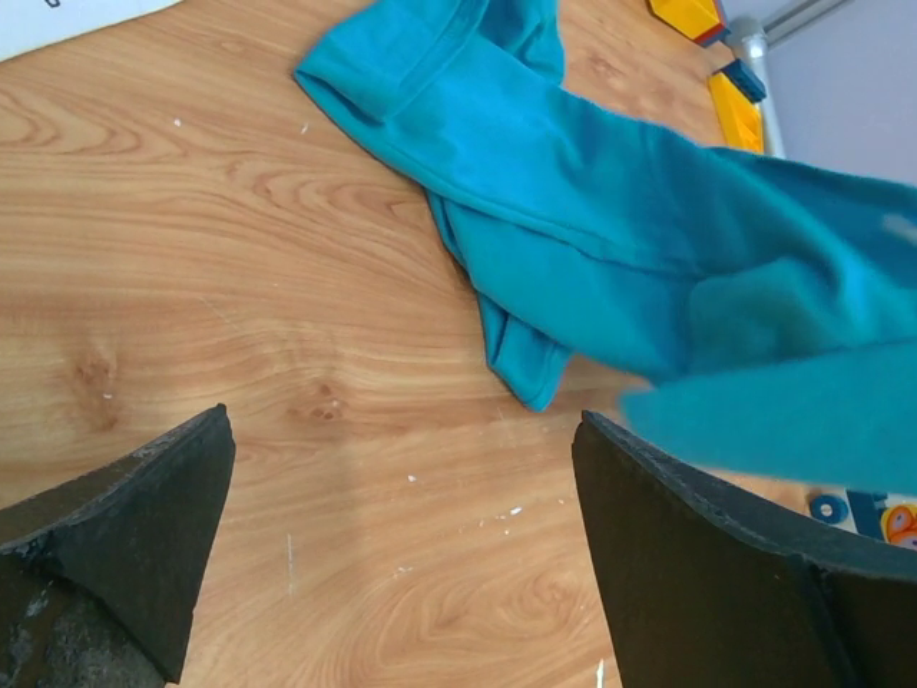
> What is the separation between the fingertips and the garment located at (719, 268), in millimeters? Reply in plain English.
About 250 mm from the garment.
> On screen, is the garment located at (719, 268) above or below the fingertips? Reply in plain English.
In the shot, the garment located at (719, 268) is above the fingertips.
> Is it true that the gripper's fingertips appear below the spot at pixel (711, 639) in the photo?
No.
